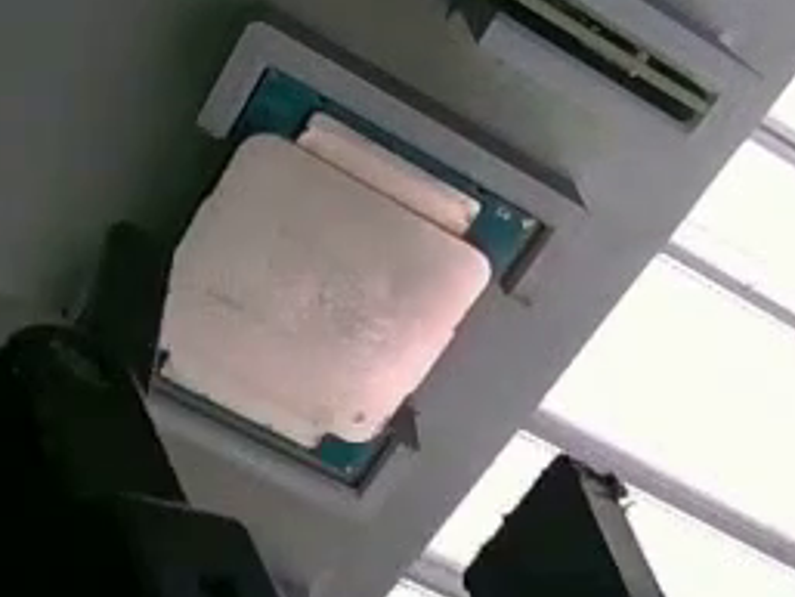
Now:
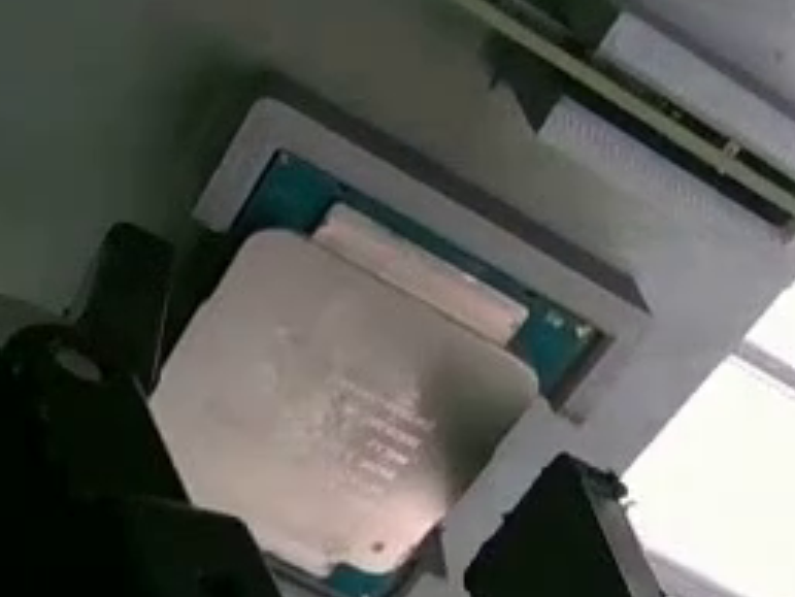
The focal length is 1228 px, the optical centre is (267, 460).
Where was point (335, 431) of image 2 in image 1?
[319, 312]
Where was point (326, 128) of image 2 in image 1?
[307, 48]
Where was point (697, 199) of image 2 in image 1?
[614, 99]
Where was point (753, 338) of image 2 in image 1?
[678, 238]
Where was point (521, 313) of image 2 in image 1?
[474, 207]
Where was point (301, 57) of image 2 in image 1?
out of view
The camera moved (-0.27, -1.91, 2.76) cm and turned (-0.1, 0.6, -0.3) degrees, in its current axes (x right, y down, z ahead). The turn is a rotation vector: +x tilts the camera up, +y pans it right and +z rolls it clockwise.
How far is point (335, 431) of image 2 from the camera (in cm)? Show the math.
Same point in image 1: (319, 312)
Lens distortion: small
Corrected for the turn = (319, 312) rotated by (0.1, -0.6, 0.3) degrees = (307, 310)
Disparity in y = 310 - 431 = -121 px
Pixels from centre = 310 - 460 = -150 px
Depth = (focal length · move down - pixels from centre · move ahead) / disparity = (1228 · (-1.91) - (-150) · 2.76) / (-121) = (-2345.48 - (-414)) / (-121) = -1931.48 / (-121) = 16.0 cm
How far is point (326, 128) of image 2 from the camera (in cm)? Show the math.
Same point in image 1: (307, 48)
Lens distortion: small
Corrected for the turn = (307, 48) rotated by (0.1, -0.6, 0.3) degrees = (296, 46)
Disparity in y = 46 - 128 = -82 px
Pixels from centre = 46 - 460 = -414 px
Depth = (focal length · move down - pixels from centre · move ahead) / disparity = (1228 · (-1.91) - (-414) · 2.76) / (-82) = (-2345.48 - (-1142.64)) / (-82) = -1202.84 / (-82) = 14.7 cm
